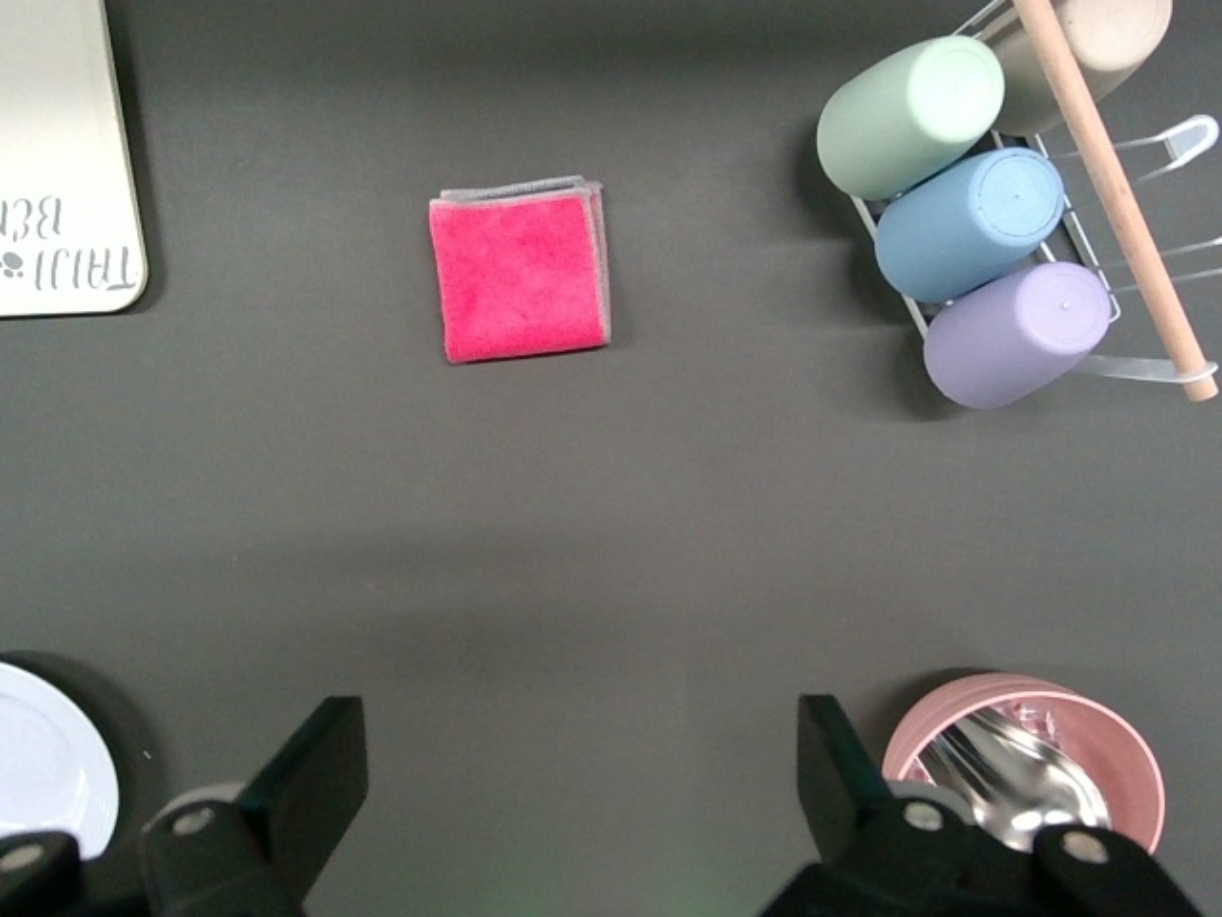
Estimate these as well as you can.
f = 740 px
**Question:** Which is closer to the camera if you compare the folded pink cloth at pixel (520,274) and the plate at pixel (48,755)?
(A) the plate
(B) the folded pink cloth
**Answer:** B

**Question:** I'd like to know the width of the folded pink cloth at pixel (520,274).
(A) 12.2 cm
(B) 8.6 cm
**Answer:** A

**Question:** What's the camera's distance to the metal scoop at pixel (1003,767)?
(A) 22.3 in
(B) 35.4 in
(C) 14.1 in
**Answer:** A

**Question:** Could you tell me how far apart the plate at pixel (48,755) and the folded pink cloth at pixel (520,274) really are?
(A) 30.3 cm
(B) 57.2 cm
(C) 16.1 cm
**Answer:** B

